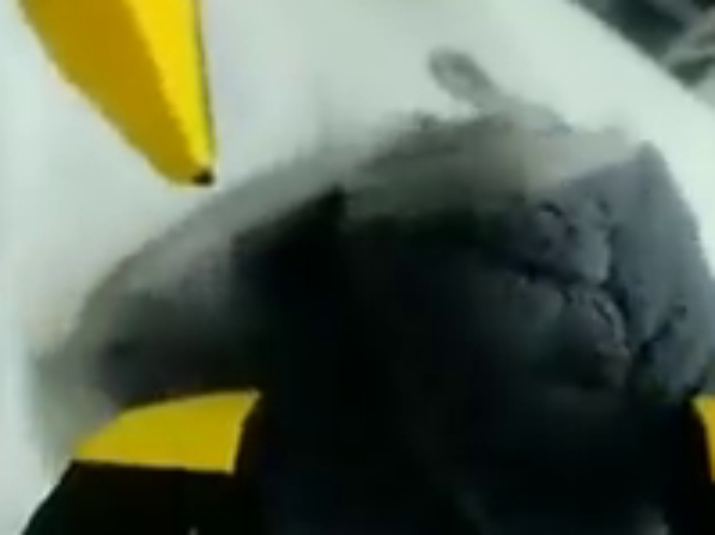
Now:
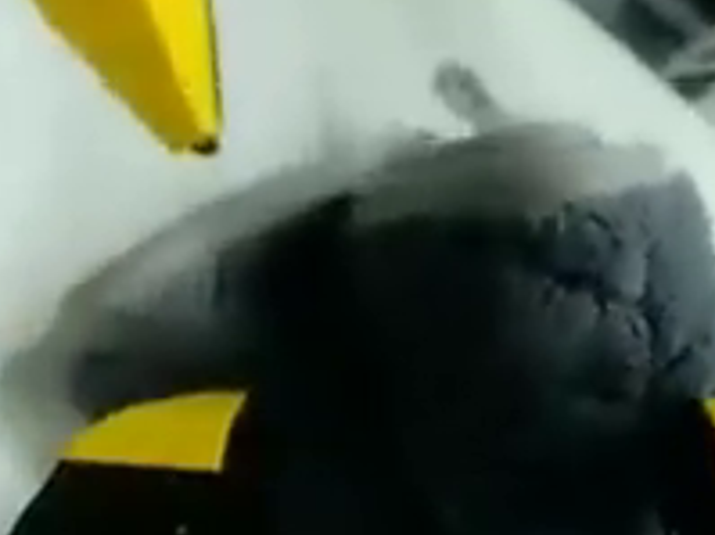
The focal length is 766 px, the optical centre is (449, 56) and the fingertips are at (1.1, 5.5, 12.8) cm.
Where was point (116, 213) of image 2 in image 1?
[133, 213]
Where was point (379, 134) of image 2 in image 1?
[374, 125]
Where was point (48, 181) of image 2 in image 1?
[65, 189]
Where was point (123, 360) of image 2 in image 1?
[144, 348]
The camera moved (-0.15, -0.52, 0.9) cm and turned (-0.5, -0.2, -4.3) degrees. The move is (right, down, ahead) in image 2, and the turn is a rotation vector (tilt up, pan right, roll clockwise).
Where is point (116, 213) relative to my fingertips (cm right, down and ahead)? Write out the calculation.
In image 1: (133, 213)
Lens distortion: large, but it has little effect on this depth
Without the rotation = (133, 213) rotated by (0.5, 0.2, 4.3) degrees = (126, 182)
Parallax in y = 182 - 213 = -31 px
Pixels from centre = 182 - 56 = 126 px
Depth = (focal length × move down - pixels from centre × move ahead) / parallax = (766 × (-0.52) - 126 × 0.9) / (-31) = (-398.32 - 113.4) / (-31) = -511.72 / (-31) = 16.5 cm
Right of the camera ≈ -7.8 cm
Down from the camera ≈ 3.7 cm
From the fingertips = (right, down, depth) - fingertips = (-7.8, 3.7, 16.5) - (1.1, 5.5, 12.8) = (-8.9, -1.8, 3.7) cm
Would closing now pinch that exact spot? no
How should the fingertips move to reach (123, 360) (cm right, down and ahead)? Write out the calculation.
In image 1: (144, 348)
Lens distortion: too large to triangulate
Depth by eye ≈ 13.6 cm
Right of the camera ≈ -6.6 cm
Down from the camera ≈ 6.2 cm
From the fingertips = (right, down, depth) - fingertips = (-6.6, 6.2, 13.6) - (1.1, 5.5, 12.8) = (-7.7, 0.7, 0.8) cm
Would closing now pinch that exact spot? no
